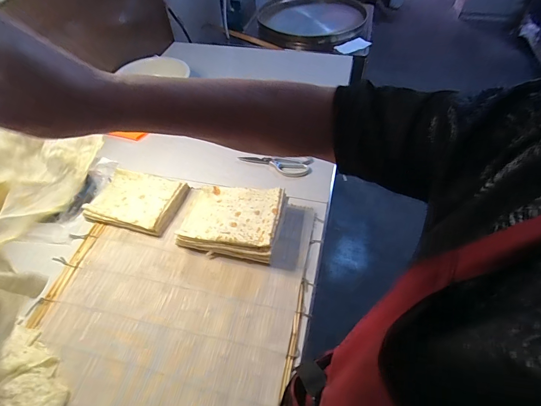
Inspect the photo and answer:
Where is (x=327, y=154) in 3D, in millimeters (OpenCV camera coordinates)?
(66, -56, 361)

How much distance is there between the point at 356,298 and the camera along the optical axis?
159.3 cm

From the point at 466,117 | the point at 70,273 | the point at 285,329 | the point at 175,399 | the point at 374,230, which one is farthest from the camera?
the point at 374,230

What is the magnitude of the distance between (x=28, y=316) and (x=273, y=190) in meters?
0.576

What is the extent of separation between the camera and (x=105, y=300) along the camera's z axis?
2.222 feet

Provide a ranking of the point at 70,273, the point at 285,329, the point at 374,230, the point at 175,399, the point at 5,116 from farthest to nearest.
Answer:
the point at 374,230, the point at 70,273, the point at 285,329, the point at 175,399, the point at 5,116

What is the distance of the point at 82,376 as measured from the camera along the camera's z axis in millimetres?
575

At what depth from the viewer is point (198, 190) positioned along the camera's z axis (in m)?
0.849

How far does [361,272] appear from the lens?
172.9cm

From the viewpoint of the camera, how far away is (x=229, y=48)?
4.798 feet

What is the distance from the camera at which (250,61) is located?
1.484 m

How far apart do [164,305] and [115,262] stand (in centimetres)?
16.7

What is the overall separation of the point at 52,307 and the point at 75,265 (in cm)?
9.6

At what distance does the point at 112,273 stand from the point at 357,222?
56.99 inches

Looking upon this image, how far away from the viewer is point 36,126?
0.730ft

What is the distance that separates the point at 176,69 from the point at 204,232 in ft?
2.314

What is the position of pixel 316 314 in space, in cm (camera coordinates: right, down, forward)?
(21.4, 52.1, 147.6)

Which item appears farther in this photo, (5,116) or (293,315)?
(293,315)

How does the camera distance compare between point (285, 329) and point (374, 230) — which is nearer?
point (285, 329)

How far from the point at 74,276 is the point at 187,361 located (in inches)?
13.32

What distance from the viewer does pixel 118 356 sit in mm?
593

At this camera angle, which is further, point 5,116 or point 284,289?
point 284,289

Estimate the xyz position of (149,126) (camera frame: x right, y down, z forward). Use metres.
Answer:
(-0.101, -0.065, 0.266)
